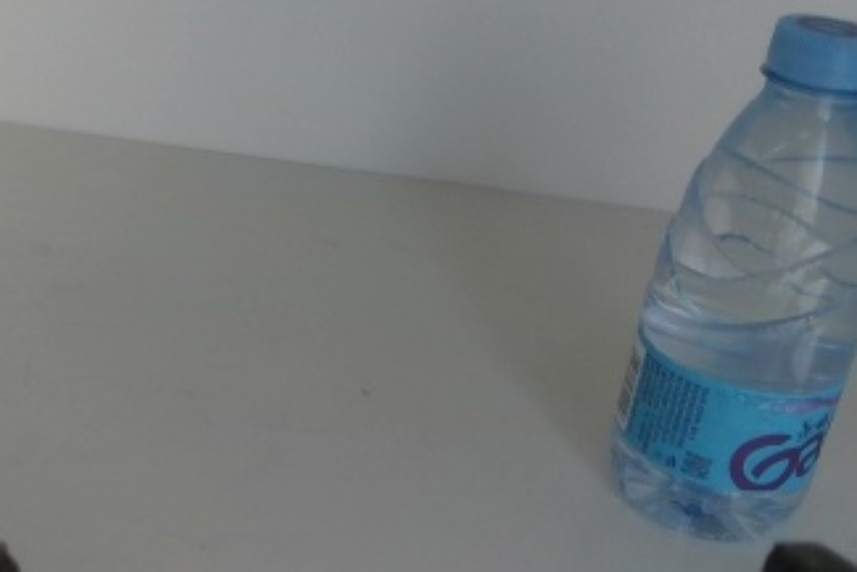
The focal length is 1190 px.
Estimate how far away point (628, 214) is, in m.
0.637
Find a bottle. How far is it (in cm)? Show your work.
Location: (758, 301)
Endpoints: (689, 533), (839, 23)
Size in pixels = √((839 − 689)² + (533 − 23)²) = 532 px
Real size ≈ 16.2 cm
Distance = focal length × real size ÷ size in pixels = 1190 × 16.2 ÷ 532 = 36.2 cm
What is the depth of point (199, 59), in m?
0.626
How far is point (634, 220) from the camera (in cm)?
63.0
